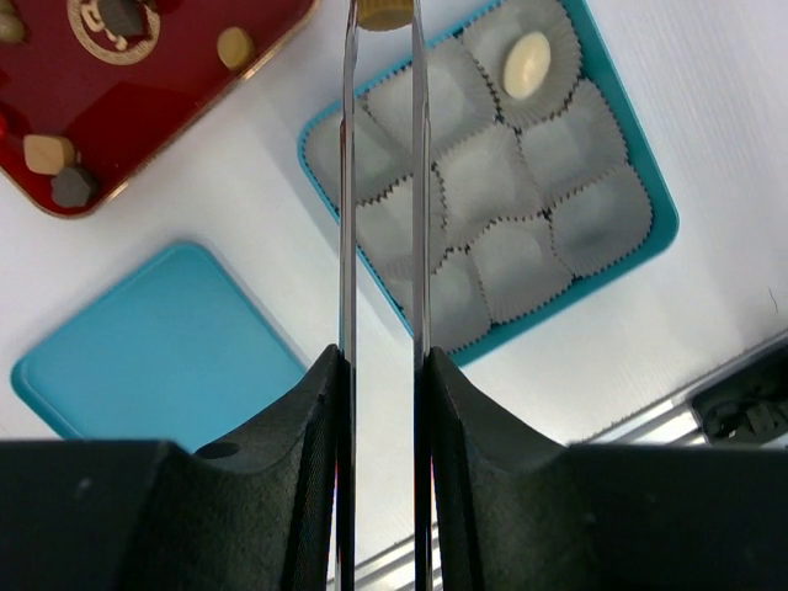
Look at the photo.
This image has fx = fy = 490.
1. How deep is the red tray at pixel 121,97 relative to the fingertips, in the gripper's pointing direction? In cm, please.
22.3 cm.
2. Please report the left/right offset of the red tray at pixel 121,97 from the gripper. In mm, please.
Left: 175 mm.
